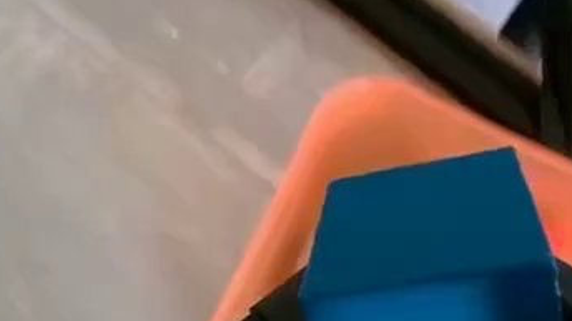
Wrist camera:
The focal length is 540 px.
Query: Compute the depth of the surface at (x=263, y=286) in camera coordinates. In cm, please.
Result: 16.4 cm or so.
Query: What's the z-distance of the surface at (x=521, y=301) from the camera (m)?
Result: Maybe 0.064 m.
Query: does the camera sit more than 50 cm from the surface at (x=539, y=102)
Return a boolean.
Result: False
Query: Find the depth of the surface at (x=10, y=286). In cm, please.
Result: 22.7 cm.
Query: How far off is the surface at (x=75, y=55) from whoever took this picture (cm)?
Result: Somewhere near 25.0 cm.
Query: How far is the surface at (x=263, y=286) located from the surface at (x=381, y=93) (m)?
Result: Close to 0.068 m.
